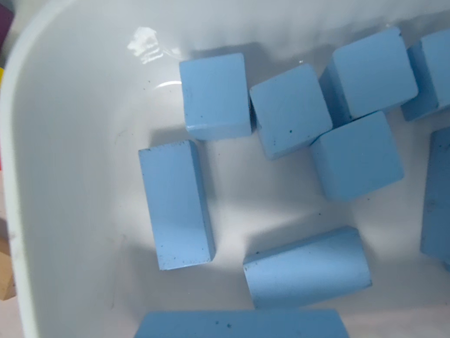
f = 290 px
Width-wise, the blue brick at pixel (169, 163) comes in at 29 mm.
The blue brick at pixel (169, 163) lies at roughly 150 mm from the camera.
